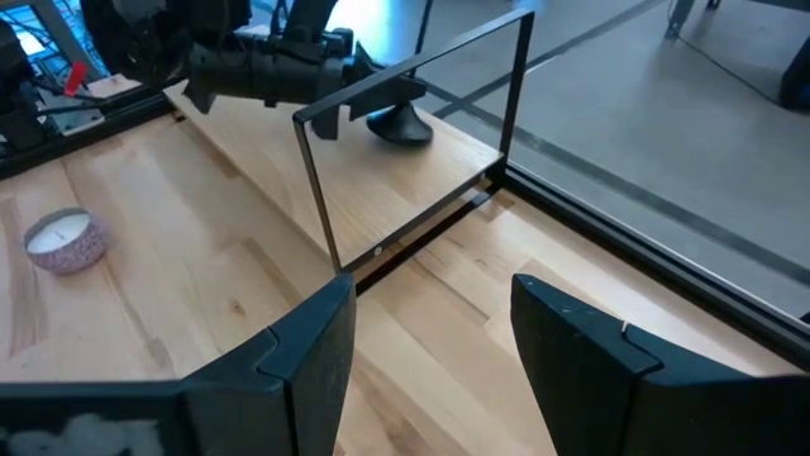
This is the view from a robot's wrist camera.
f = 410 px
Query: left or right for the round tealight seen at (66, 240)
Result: Left.
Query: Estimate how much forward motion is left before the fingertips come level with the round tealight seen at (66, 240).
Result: About 24.3 cm.
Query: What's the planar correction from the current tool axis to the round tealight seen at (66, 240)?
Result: Left: 31.6 cm and down: 8.3 cm.
